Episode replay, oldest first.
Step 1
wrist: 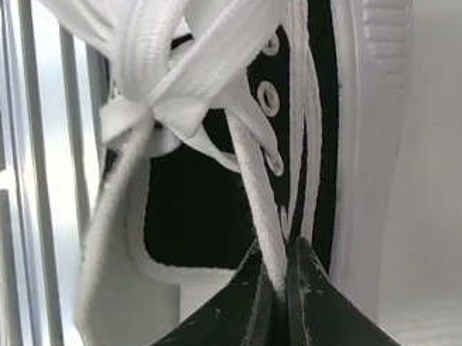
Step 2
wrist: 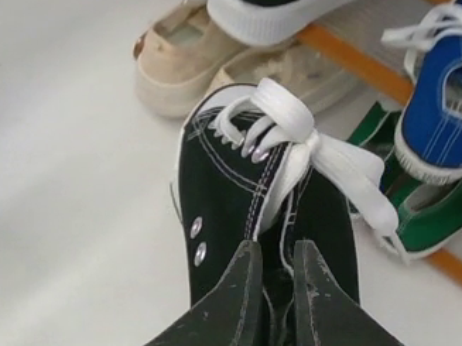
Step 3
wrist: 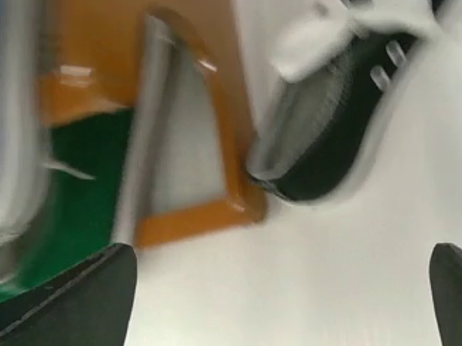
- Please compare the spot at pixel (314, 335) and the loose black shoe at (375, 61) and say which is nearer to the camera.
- The loose black shoe at (375, 61).
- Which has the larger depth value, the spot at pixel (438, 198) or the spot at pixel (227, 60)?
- The spot at pixel (227, 60).
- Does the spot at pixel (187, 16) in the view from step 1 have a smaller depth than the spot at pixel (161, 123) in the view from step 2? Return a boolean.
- True
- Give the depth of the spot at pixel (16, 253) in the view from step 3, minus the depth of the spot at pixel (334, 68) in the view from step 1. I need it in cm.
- 17.9 centimeters.
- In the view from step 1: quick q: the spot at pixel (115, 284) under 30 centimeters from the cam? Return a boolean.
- True
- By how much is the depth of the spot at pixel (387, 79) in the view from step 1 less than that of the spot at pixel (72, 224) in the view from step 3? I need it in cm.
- 18.3 centimeters.
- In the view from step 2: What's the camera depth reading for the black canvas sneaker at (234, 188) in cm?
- Around 19.1 centimeters.
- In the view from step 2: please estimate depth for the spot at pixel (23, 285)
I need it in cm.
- Around 54.6 centimeters.
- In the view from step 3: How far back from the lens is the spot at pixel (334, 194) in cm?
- Around 32.5 centimeters.
